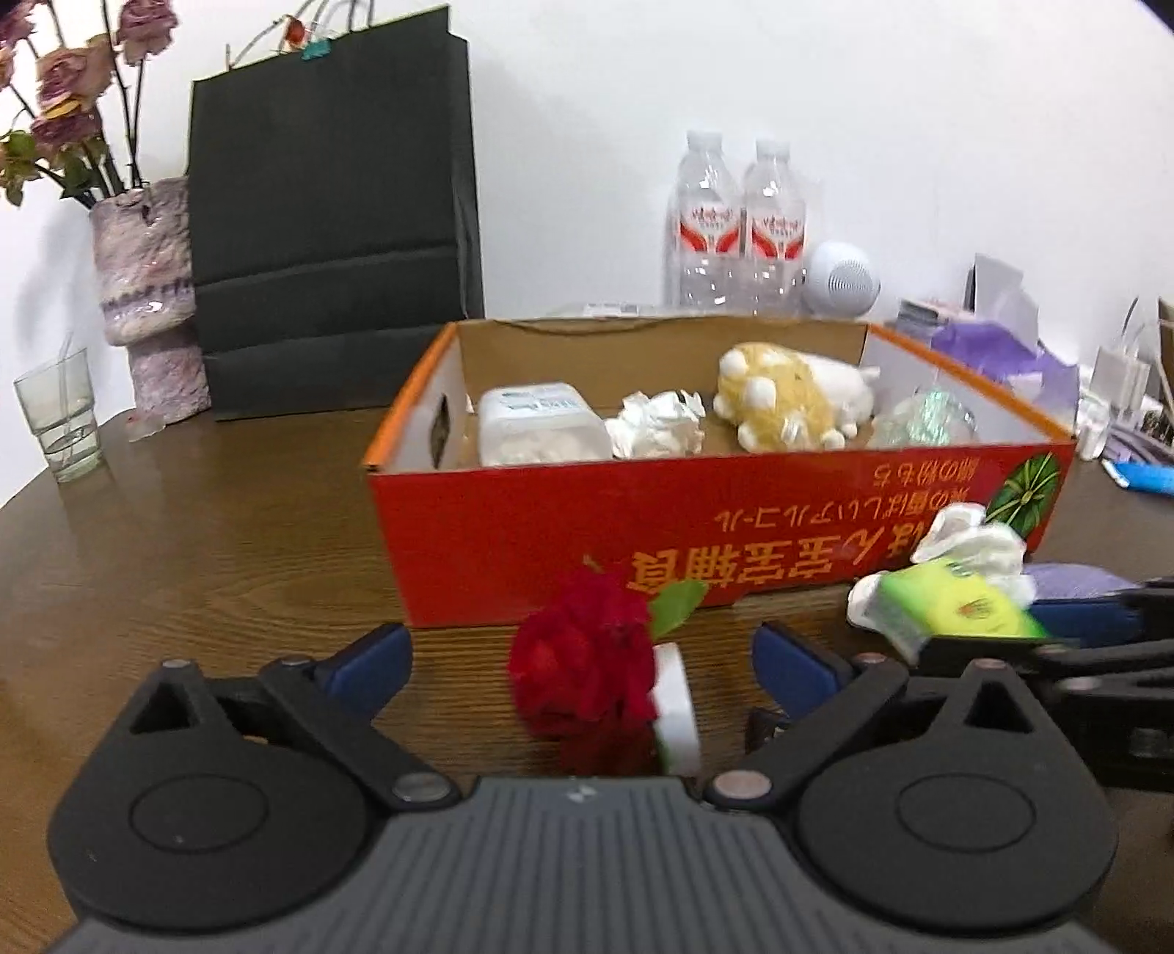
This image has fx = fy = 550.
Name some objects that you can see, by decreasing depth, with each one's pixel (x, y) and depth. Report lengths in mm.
white round speaker: [841, 280]; 445 mm
clear plastic bottle: [775, 226]; 429 mm
clear plastic bottle: [709, 209]; 426 mm
purple plastic package: [988, 348]; 364 mm
black paper bag: [334, 223]; 357 mm
flower vase: [142, 252]; 334 mm
crumpled white tissue: [667, 424]; 293 mm
yellow plush toy: [773, 398]; 290 mm
clear plastic container: [550, 423]; 271 mm
red cardboard box: [467, 544]; 182 mm
crumpled white tissue: [960, 533]; 167 mm
red rose flower: [583, 663]; 133 mm

